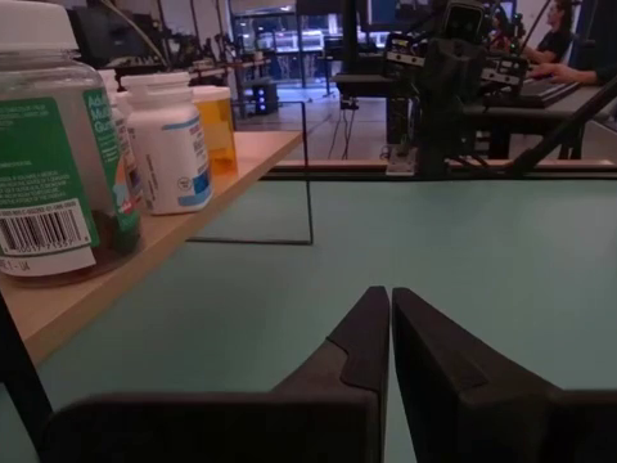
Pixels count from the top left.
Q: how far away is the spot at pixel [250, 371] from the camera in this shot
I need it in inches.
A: 13.7 in
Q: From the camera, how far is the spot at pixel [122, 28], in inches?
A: 159.4 in
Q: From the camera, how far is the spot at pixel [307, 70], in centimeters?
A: 460.2 cm
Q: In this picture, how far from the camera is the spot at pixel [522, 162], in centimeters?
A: 68.7 cm
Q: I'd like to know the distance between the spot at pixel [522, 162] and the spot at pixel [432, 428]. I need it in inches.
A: 28.6 in
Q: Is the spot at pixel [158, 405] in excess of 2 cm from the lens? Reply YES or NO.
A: YES
